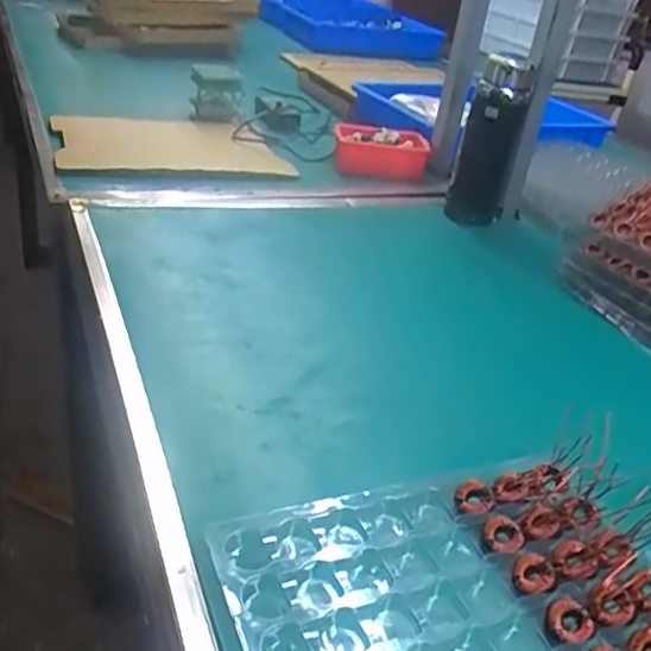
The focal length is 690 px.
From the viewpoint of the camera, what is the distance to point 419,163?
3.796 feet

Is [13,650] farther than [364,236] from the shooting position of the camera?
Yes

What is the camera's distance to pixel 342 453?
0.54m

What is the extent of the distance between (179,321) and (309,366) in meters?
0.13

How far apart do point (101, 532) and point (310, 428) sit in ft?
2.83

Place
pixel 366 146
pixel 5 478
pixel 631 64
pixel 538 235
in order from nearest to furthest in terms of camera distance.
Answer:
pixel 538 235 < pixel 366 146 < pixel 5 478 < pixel 631 64

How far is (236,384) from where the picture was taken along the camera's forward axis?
587mm

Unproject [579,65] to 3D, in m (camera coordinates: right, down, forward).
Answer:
(0.876, -0.897, 2.390)

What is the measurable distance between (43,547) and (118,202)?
707mm

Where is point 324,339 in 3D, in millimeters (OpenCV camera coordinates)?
(-1, 13, 674)

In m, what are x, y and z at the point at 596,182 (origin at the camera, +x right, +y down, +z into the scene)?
(0.456, -0.240, 1.161)

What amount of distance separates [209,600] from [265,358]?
26.8 centimetres

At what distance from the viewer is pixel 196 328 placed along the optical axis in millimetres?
651

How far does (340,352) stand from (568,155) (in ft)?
2.47

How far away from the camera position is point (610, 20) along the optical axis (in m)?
2.36

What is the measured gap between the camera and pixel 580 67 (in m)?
2.39

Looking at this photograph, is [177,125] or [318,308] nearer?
[318,308]

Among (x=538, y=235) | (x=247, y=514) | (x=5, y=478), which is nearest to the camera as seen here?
(x=247, y=514)

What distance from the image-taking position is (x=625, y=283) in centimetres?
80.3

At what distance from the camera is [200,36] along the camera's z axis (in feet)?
6.47

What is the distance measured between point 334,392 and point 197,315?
0.525 feet

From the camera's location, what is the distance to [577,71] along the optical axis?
238.6 centimetres
